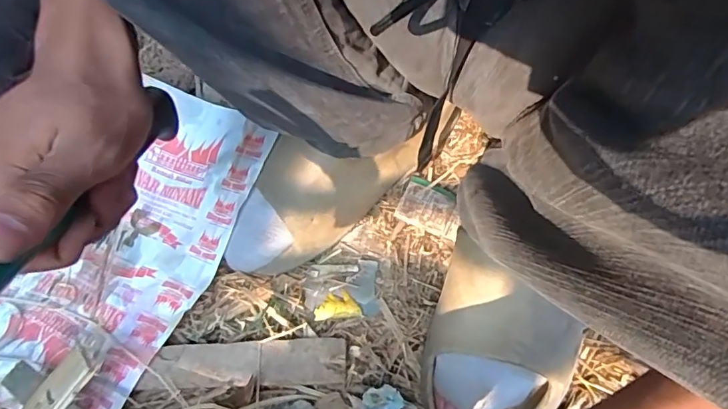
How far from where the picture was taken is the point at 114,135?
235mm

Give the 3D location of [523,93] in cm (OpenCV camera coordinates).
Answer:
(8.6, -6.0, 27.2)

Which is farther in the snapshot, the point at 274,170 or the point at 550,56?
the point at 274,170

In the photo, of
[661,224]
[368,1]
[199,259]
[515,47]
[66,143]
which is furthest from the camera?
[199,259]

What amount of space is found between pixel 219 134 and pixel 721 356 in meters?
0.470

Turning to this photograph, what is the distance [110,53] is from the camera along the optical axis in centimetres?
26.1

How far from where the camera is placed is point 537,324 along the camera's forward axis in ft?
1.178

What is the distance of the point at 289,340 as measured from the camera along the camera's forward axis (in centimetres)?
39.8

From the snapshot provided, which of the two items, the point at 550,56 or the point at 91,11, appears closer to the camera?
the point at 550,56

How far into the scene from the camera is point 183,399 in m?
0.388

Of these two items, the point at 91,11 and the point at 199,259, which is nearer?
the point at 91,11

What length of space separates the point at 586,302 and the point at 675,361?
0.138 ft

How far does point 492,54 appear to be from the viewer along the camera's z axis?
30.7cm

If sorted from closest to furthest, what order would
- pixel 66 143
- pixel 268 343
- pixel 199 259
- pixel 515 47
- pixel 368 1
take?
pixel 66 143, pixel 515 47, pixel 368 1, pixel 268 343, pixel 199 259

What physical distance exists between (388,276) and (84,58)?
0.914 feet

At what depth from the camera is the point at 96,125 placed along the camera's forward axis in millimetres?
230

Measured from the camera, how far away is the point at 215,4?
0.273 metres

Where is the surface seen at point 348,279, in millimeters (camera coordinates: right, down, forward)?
(-13, 65, 437)

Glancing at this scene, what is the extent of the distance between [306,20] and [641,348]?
25.1cm

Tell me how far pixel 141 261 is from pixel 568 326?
36.1cm

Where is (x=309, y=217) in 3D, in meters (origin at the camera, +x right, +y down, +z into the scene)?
(-0.047, 0.011, 0.433)

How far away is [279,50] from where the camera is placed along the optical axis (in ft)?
1.056

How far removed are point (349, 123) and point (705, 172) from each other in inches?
11.73
